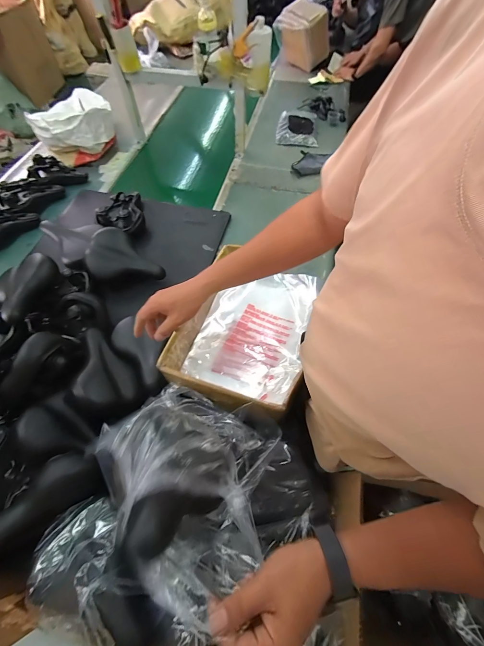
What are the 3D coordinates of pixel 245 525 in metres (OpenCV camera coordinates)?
(0.005, 0.291, 0.392)

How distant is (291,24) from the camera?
1.605 metres

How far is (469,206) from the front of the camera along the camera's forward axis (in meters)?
0.167

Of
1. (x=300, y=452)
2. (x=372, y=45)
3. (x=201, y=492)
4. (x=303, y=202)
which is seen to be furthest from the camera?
(x=372, y=45)

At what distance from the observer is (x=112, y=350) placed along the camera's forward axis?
740mm

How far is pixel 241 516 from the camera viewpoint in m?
0.403

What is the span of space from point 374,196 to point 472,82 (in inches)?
3.69

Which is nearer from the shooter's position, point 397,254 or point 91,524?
point 397,254

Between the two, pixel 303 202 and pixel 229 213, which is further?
pixel 229 213

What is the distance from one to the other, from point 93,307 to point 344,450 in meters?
0.738

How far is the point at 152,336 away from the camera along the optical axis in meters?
0.549

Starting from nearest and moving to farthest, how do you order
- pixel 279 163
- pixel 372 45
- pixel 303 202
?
pixel 303 202
pixel 279 163
pixel 372 45

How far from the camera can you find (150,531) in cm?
29.7

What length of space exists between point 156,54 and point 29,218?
1440 millimetres

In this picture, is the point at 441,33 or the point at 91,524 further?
the point at 91,524

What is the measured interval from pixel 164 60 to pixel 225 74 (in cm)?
109.4

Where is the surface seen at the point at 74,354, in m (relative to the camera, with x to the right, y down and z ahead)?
(-0.475, 0.090, 0.773)

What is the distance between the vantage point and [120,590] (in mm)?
430

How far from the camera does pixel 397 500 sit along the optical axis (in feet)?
2.185

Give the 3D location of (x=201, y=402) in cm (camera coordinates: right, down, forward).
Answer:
(-8.6, 17.1, 58.7)

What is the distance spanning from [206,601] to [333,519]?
36.5 centimetres

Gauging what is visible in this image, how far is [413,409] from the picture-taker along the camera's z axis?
22.8cm

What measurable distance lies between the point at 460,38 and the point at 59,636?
0.864 metres
